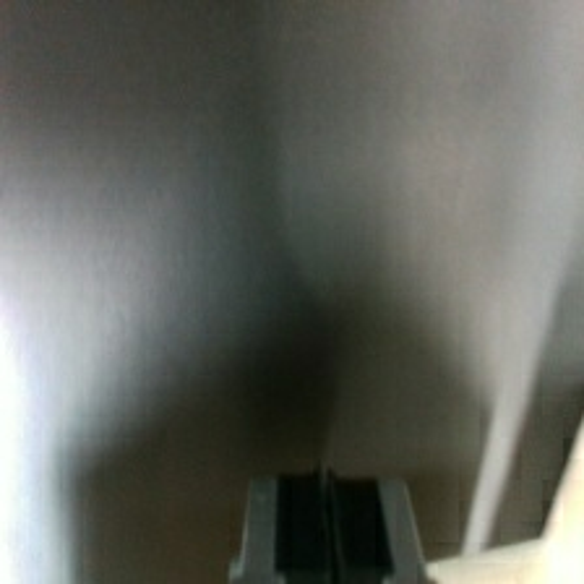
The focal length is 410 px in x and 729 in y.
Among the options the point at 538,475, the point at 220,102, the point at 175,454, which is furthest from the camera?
the point at 538,475

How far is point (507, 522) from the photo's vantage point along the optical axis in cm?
11.7

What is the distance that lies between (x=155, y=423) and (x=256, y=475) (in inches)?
0.93

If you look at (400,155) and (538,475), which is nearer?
(400,155)

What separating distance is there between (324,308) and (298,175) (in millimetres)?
18

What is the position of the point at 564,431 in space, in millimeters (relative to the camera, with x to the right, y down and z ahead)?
(71, 21, 109)

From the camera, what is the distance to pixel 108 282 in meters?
0.072

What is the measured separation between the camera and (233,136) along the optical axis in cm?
6.7

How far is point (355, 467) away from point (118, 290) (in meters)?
0.058

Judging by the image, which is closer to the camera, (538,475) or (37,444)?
(37,444)

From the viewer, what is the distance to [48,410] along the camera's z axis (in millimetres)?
78

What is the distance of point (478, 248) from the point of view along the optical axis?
0.084m

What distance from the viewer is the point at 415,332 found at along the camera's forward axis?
0.088m

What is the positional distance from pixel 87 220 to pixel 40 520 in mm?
43

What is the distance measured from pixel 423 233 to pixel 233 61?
0.134ft

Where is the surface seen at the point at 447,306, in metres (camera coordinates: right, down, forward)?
(0.032, 0.002, 0.088)

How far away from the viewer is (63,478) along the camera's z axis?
84 mm

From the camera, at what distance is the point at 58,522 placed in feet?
0.287

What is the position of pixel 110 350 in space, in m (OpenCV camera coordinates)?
(-0.034, 0.007, 0.076)

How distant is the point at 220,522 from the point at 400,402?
0.147ft

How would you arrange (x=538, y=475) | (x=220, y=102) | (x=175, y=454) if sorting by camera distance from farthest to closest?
(x=538, y=475) > (x=175, y=454) > (x=220, y=102)

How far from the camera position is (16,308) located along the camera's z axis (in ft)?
0.230

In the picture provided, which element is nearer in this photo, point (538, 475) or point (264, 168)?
point (264, 168)
